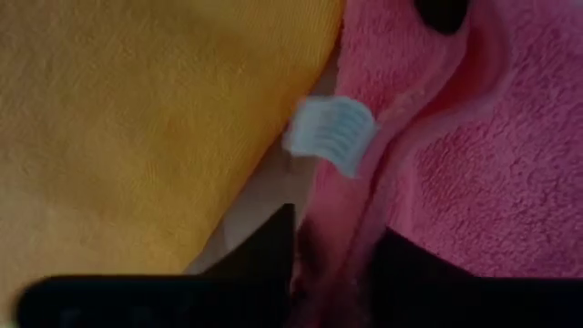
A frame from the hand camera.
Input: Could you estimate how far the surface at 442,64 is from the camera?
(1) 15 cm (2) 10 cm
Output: 2
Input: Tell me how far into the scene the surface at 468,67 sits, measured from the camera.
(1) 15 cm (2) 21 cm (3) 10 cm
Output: 3
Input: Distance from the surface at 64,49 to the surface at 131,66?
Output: 3 cm
